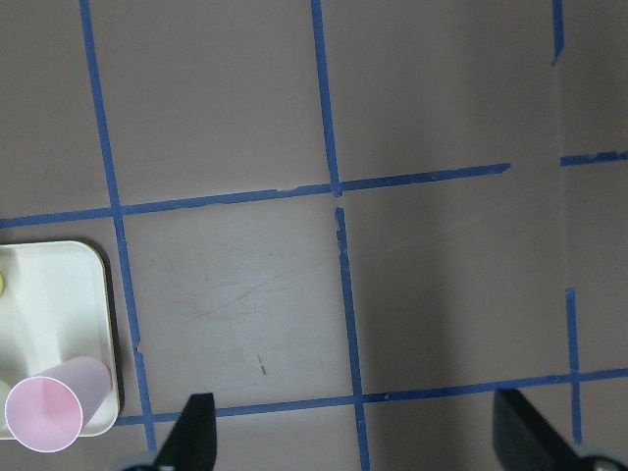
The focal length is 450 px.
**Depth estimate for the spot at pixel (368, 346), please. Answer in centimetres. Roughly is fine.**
About 51 centimetres.

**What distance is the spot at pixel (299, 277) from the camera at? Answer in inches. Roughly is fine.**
About 20 inches.

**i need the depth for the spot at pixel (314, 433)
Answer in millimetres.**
About 519 millimetres.

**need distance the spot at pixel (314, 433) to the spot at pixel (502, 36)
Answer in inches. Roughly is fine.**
About 19 inches.

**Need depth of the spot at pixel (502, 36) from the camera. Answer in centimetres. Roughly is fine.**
About 47 centimetres.

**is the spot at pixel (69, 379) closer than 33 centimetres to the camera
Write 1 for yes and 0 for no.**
0

